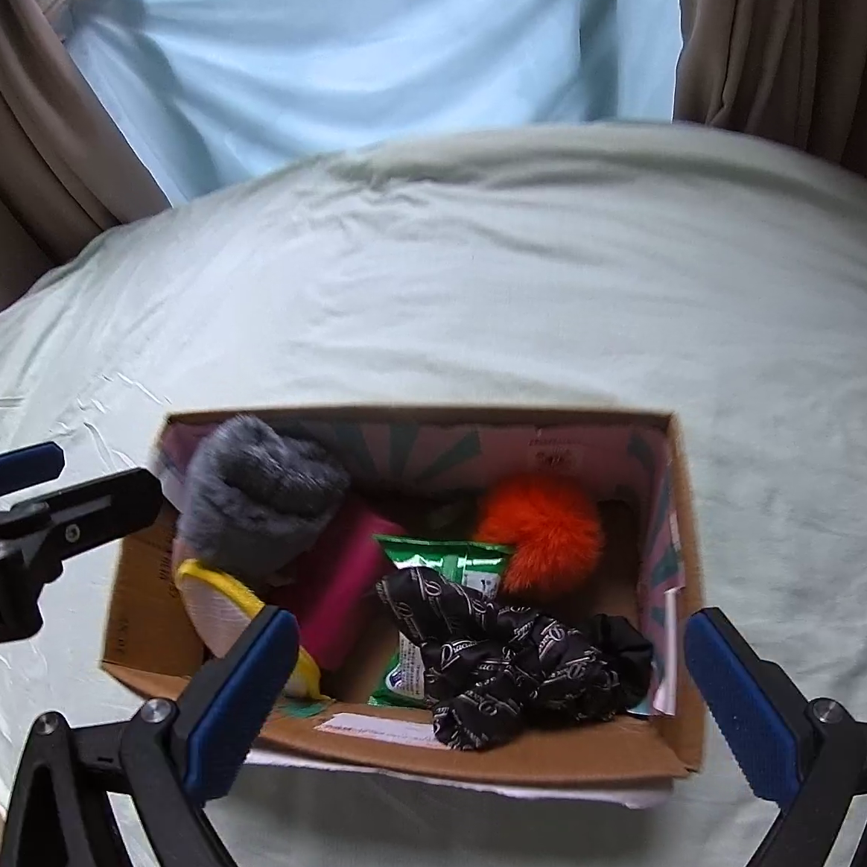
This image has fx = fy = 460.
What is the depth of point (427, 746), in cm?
17.4
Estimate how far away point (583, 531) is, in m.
0.232
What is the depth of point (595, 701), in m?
0.199
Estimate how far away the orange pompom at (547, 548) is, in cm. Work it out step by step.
Real size ≈ 7.1 cm
Edge pixels: (513, 474), (569, 596)
Size in pixels = √((569 - 513)² + (596 - 474)²) = 134 px
Depth = focal length × real size / size in pixels = 460 × 7.1 / 134 = 24.4 cm
